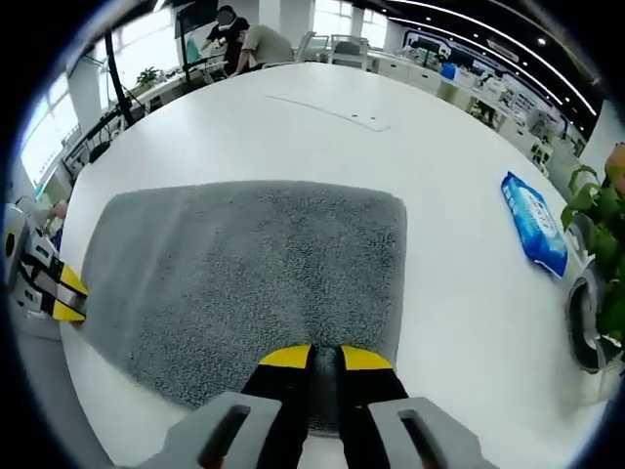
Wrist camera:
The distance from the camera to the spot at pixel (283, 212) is 6.0 inches.
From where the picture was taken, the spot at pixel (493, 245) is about 7.0 inches away.
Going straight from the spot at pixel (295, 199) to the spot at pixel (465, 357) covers 7.4 inches.
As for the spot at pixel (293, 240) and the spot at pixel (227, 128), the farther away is the spot at pixel (227, 128).
